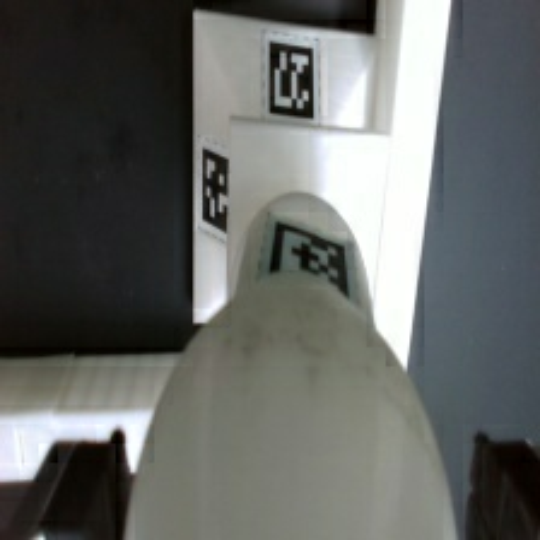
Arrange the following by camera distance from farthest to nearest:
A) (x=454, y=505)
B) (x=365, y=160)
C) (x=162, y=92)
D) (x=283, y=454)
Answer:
(x=454, y=505)
(x=162, y=92)
(x=365, y=160)
(x=283, y=454)

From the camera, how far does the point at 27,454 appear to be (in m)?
0.178

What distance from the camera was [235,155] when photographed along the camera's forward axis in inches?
5.47

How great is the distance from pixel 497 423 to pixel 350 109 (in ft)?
0.544

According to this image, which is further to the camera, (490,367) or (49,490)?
(490,367)

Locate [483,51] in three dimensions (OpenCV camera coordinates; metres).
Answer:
(0.108, -0.062, 0.197)

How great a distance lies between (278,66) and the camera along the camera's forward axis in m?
0.173

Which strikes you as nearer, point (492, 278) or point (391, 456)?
point (391, 456)

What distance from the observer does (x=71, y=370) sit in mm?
196

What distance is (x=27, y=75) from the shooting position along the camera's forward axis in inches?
6.78

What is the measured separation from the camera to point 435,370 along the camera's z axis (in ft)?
0.777

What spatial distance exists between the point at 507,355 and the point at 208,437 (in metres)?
0.238

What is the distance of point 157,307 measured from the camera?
0.670 feet

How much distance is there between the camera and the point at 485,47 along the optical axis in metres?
0.196

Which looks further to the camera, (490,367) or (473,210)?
(490,367)

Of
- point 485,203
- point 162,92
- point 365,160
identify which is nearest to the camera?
point 365,160

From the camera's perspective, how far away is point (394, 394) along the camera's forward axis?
7.2 cm

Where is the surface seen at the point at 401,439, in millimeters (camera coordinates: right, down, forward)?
(23, 18, 69)

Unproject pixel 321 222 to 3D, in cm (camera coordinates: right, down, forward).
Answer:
(1.6, -0.8, 12.3)

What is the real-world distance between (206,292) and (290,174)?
72 mm

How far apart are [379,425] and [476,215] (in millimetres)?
181

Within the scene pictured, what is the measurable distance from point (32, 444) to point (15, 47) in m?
0.102

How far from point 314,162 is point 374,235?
30mm
